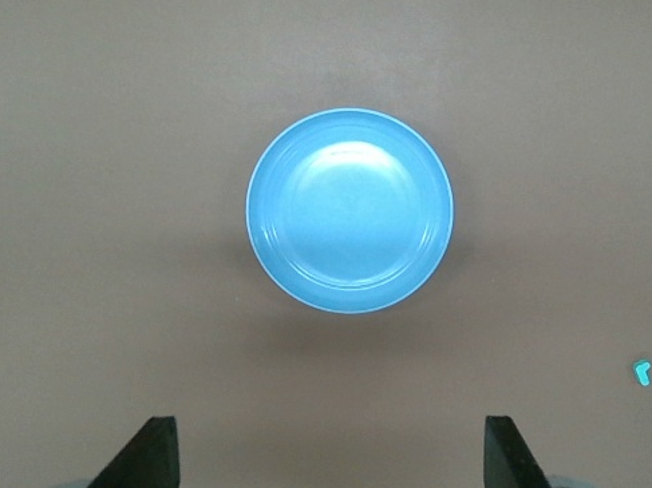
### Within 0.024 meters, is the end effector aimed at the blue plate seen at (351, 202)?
no

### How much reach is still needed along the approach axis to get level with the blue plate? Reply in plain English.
The axial distance from the jaws to the blue plate is 0.354 meters.

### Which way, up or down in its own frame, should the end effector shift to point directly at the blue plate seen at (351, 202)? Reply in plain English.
In the tool frame, the vertical direction toward the blue plate seen at (351, 202) is up.

